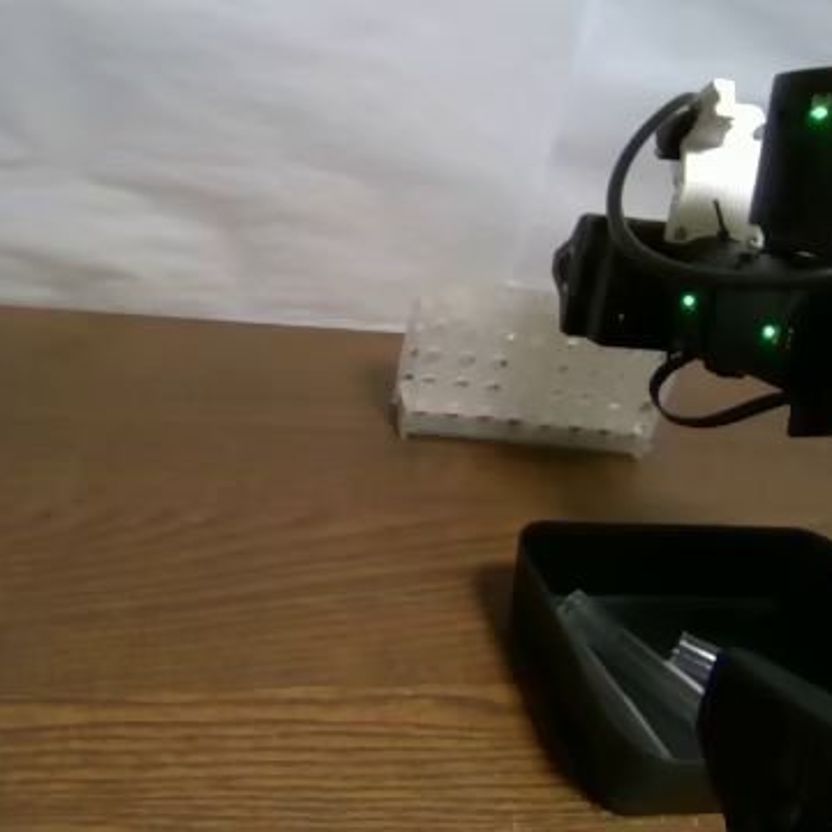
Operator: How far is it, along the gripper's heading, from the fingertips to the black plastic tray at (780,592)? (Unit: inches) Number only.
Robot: 10.2
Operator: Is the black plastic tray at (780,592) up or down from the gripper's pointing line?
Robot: down
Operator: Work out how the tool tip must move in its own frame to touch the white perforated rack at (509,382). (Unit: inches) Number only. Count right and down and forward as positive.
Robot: (3.6, 4.9, 15.2)
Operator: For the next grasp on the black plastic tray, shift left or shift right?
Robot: right
